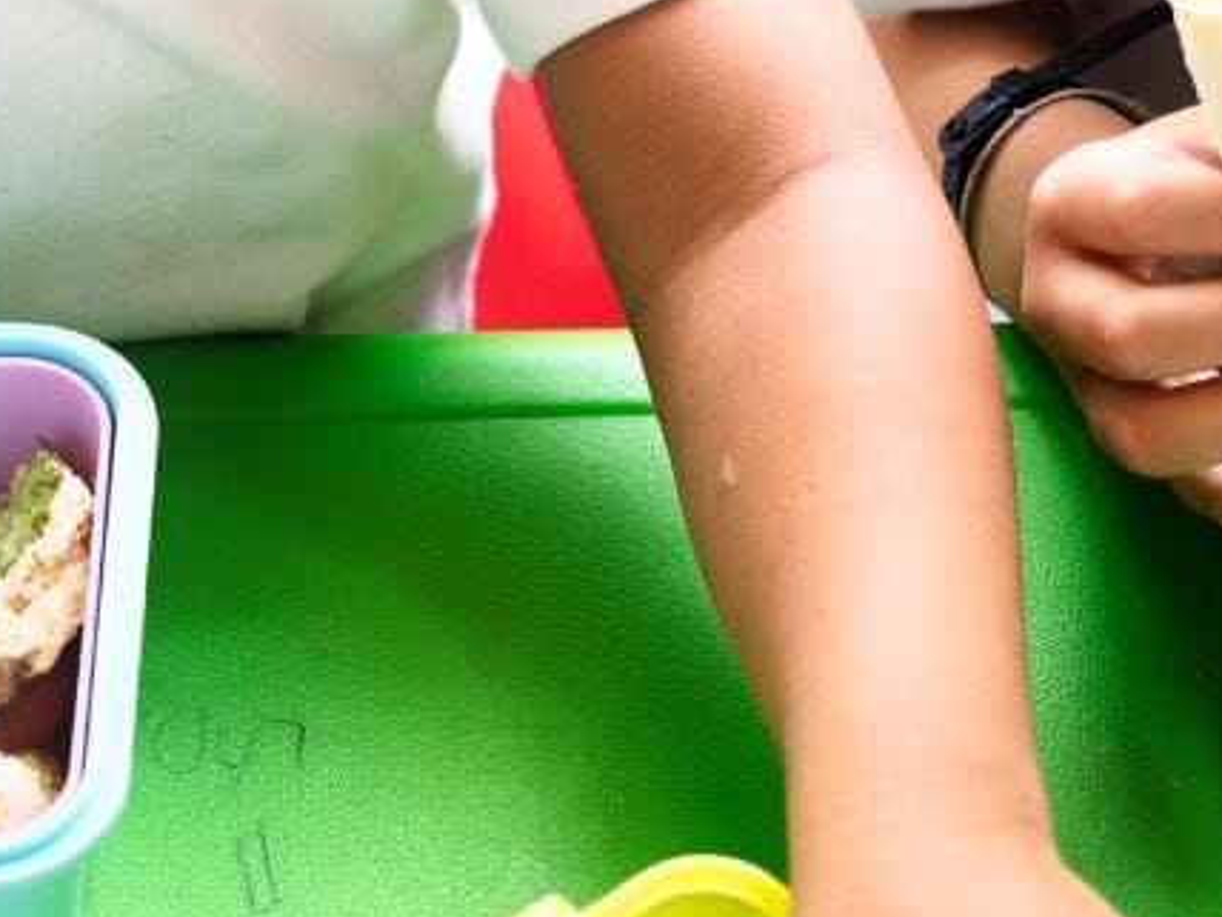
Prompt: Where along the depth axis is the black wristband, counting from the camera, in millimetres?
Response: 887 millimeters.

